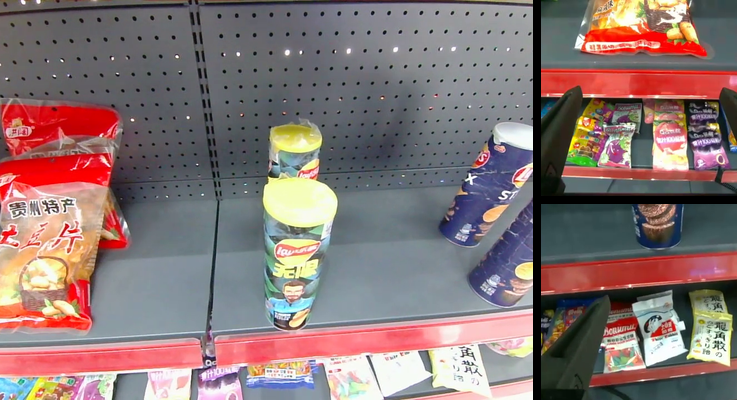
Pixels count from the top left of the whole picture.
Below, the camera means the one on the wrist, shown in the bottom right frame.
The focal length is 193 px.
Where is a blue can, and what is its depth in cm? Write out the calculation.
Pixel: (657, 225)
Endpoints: (635, 226), (682, 226)
Size in pixels = 682 − 635 = 47 px
Actual size ≈ 6.1 cm
Depth = focal length × actual size ÷ size in pixels = 193 × 6.1 ÷ 47 = 25.0 cm
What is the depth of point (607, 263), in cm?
25.3
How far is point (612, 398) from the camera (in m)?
0.91
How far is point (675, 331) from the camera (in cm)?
62.7
